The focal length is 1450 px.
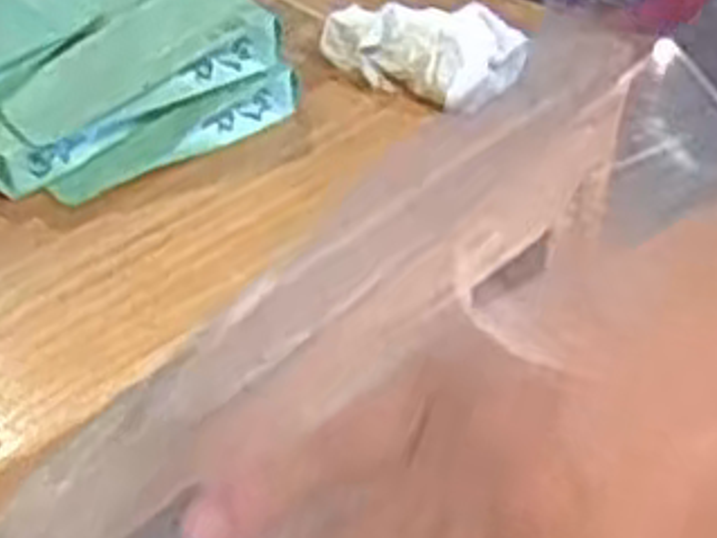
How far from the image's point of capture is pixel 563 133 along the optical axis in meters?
0.734

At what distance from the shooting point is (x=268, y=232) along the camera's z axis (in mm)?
652

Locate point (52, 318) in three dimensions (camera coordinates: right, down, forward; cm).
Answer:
(-12.8, 2.0, 59.7)

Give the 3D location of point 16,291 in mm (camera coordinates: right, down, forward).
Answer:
(-145, 9, 607)

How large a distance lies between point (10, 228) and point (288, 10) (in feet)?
0.780

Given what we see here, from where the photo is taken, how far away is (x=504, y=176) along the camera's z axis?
27.90 inches

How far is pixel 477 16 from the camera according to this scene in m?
0.720

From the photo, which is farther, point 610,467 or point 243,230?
point 243,230

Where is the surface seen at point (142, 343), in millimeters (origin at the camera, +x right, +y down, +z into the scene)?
(-89, 30, 592)

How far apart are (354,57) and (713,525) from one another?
45.3 cm

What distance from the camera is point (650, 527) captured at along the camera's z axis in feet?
1.026

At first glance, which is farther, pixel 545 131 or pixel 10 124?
pixel 545 131

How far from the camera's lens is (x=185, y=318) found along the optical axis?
60.4 centimetres

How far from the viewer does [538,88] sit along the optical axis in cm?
73.5

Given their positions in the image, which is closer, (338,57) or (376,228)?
(376,228)

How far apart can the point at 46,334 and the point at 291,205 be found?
0.455ft

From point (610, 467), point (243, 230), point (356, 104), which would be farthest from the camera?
point (356, 104)

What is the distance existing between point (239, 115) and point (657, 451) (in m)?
0.416

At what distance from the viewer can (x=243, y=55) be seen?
687 millimetres

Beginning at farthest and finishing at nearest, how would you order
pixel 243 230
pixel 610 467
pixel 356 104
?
pixel 356 104 → pixel 243 230 → pixel 610 467

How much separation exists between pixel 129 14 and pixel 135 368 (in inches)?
8.16

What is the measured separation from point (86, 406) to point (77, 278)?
0.075 metres

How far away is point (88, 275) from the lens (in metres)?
0.621
